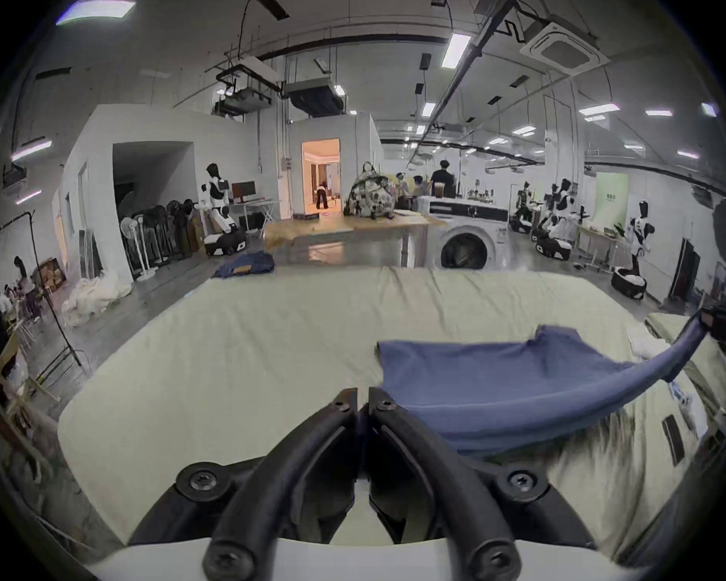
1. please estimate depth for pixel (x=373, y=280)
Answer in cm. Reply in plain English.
I'd estimate 83 centimeters.
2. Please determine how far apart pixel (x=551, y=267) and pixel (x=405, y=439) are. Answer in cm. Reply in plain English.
Best guess: 434 centimeters.
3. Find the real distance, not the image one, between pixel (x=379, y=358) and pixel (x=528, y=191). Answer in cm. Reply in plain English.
730 centimeters or so.
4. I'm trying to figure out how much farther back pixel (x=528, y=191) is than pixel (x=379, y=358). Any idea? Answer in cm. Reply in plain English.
The gap is 451 centimeters.
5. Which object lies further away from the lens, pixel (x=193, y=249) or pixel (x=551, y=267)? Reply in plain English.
Pixel (x=193, y=249) is the farther one.
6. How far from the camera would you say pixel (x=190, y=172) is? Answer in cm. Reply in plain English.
331 centimeters.
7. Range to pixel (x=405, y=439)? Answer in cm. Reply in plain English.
Maybe 7 centimeters.
